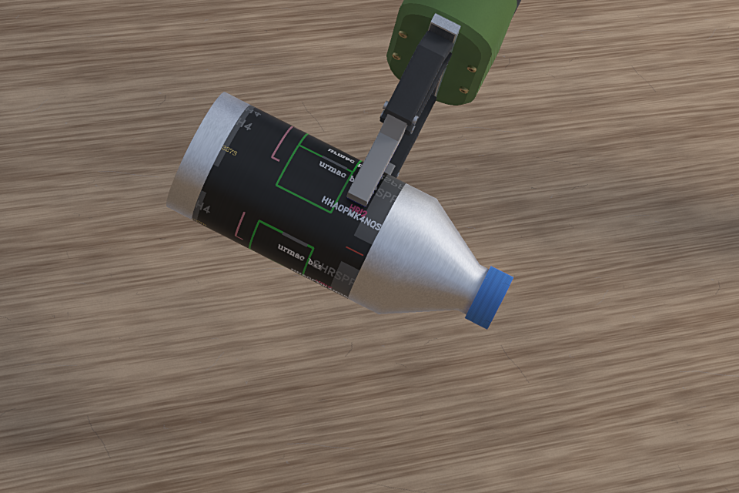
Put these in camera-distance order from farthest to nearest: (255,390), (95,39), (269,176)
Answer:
1. (95,39)
2. (255,390)
3. (269,176)

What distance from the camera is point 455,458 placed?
1.396 m

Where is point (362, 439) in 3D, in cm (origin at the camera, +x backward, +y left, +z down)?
(-139.4, 0.4, 10.4)

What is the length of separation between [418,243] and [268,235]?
0.076m

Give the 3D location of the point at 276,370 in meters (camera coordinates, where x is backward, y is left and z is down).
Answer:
(-1.429, 0.051, 0.068)

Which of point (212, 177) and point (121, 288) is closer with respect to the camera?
point (212, 177)

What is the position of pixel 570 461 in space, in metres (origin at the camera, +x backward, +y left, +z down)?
(-1.414, -0.110, 0.118)

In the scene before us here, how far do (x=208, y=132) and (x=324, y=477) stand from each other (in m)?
0.199

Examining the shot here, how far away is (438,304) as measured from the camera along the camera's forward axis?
1.309 m

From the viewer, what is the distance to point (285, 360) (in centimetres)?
143.8

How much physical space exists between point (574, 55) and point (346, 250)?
536mm

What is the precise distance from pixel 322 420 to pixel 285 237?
0.144 metres

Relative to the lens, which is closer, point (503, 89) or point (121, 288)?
point (121, 288)

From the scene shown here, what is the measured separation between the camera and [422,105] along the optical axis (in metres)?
1.298

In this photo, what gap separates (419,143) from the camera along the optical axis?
165.2 centimetres

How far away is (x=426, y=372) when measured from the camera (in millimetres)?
1454

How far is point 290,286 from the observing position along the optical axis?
1.496 metres

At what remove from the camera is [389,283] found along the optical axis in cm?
129.2

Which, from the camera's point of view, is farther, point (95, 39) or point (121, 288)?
point (95, 39)

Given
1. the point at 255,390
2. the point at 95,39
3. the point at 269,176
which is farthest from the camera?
the point at 95,39

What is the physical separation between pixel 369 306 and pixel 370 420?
0.380 ft

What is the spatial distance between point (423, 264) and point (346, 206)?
48 mm

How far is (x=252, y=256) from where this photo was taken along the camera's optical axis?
151.3 centimetres
